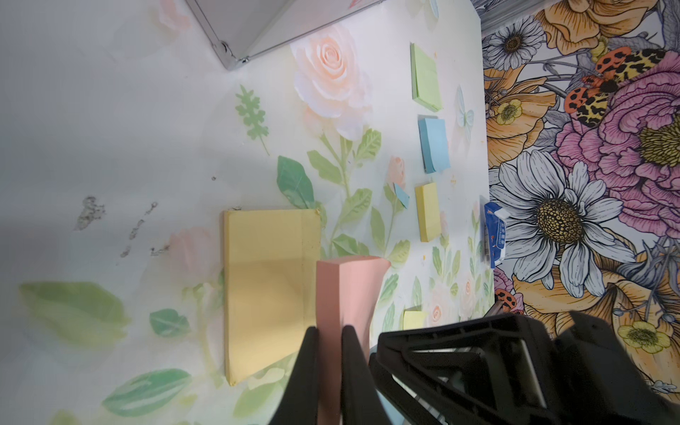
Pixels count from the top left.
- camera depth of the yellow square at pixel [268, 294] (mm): 178
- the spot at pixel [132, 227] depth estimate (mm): 127
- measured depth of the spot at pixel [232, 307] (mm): 160
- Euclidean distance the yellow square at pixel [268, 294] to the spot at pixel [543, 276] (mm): 745
